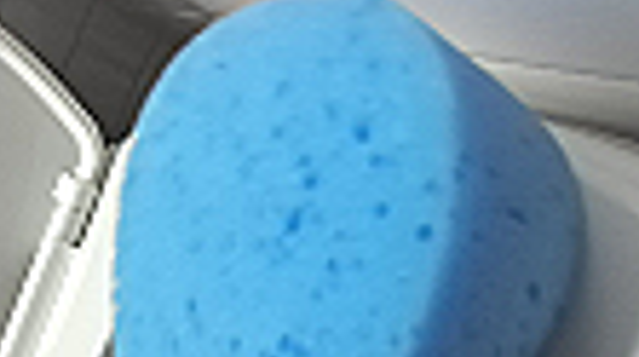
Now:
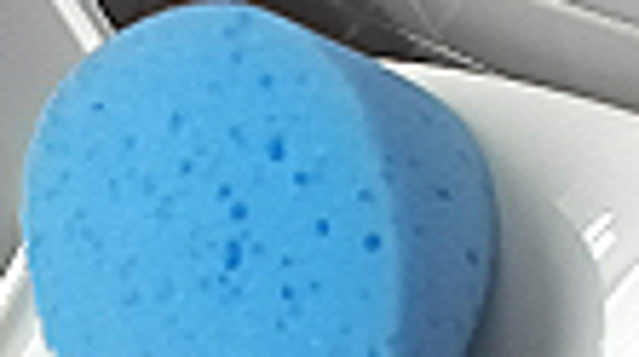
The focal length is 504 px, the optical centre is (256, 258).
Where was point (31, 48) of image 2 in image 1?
[25, 121]
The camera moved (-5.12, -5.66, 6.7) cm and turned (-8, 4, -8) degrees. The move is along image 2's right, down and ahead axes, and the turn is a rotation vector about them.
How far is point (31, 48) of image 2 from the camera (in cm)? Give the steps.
Match in image 1: (25, 121)
Lens distortion: small
Corrected for the turn = (25, 121) rotated by (8, -4, 8) degrees = (-5, -2)
Shift in y = -2 - 48 = -50 px
Pixels from centre = -2 - 258 = -260 px
Depth = (focal length * move down - pixels from centre * move ahead) / shift = (504 * (-5.66) - (-260) * 6.7) / (-50) = (-2852.64 - (-1742)) / (-50) = -1110.64 / (-50) = 22.2 cm
